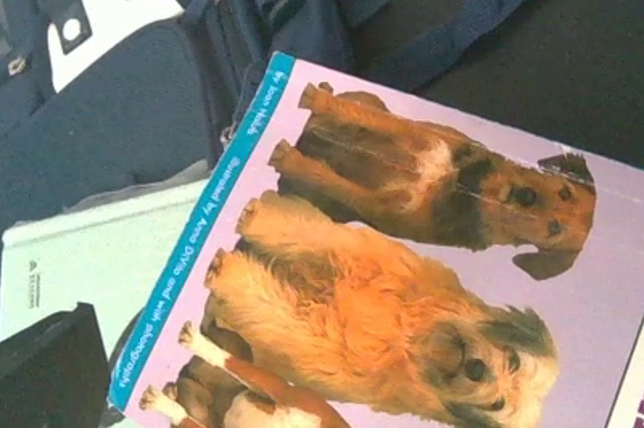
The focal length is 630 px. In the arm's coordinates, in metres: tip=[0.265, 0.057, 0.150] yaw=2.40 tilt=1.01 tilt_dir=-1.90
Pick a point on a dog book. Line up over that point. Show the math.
Dog book: at (429, 266)
Going straight down, the gripper lands at: (604, 375)
Error right in the image ≈ -0.050 m
Error up in the image ≈ 0.035 m
Image right, in the arm's axes = (cos(yaw), sin(yaw)) = (cos(2.40), sin(2.40)) = (-0.737, 0.675)
Image up, in the arm's axes = (-sin(yaw), cos(yaw)) = (-0.675, -0.737)
Move = error right × image right + error up × image up = -0.050 × (-0.737, 0.675) + 0.035 × (-0.675, -0.737) = (0.013, -0.060) m
New position = tip + move = (0.265, 0.057) + (0.013, -0.060) = (0.278, -0.003) m
Distance to move = √(0.013² + (-0.060)²) = 0.061 m
Lined up already (within 0.02 m)? 0.061 ≥ 0.02, so no
